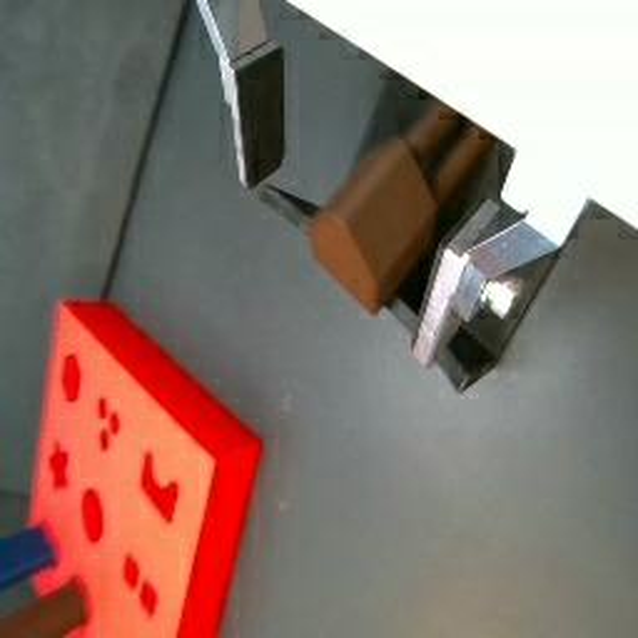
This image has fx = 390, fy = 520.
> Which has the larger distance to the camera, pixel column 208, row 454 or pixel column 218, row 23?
pixel column 208, row 454
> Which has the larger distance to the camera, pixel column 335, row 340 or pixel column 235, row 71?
pixel column 335, row 340
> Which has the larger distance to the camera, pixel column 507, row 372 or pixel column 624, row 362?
pixel column 507, row 372
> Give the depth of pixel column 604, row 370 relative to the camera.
18.1 cm
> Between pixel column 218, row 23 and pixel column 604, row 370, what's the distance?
19.6 cm
